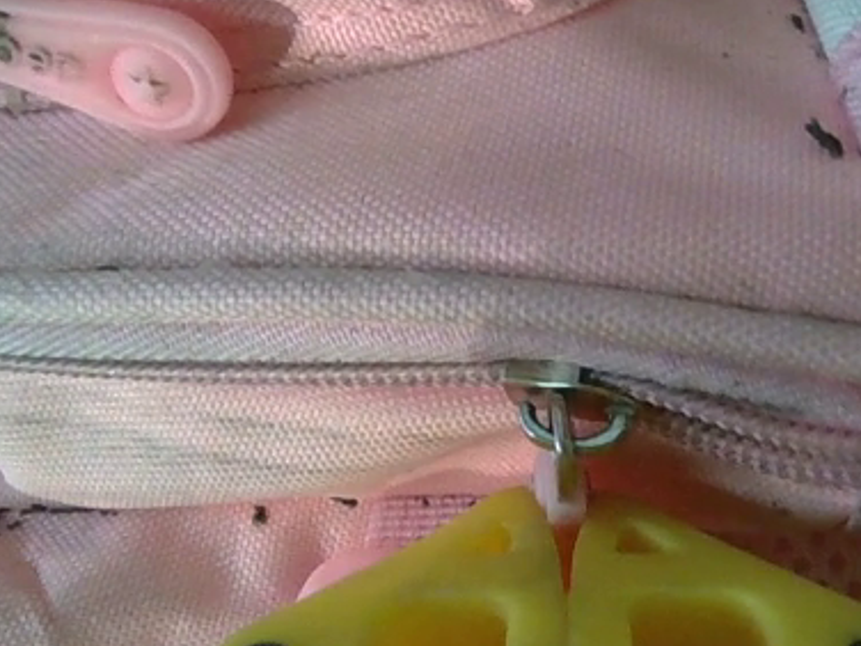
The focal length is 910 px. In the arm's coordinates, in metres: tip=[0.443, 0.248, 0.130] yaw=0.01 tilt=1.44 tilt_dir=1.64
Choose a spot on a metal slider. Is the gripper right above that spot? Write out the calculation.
Metal slider: pixel (559, 402)
Going straight down, the gripper lands at: (564, 547)
Offset right in the picture: about 0.007 m
Offset up in the picture: about 0.003 m
Picture right, in the arm's axes = (cos(yaw), sin(yaw)) = (cos(0.01), sin(0.01)) = (1.000, 0.010)
Picture up, in the arm's axes = (-sin(yaw), cos(yaw)) = (-0.010, 1.000)
Move = offset right * picture right + offset up * picture up = 0.007 * (1.000, 0.010) + 0.003 * (-0.010, 1.000) = (0.007, 0.003) m
Goal = tip + move = (0.443, 0.248) + (0.007, 0.003) = (0.450, 0.251) m
Distance to move = sqrt(0.007^2 + 0.003^2) = 0.008 m
Lined up (within 0.02 m)? 0.008 < 0.02, so yes
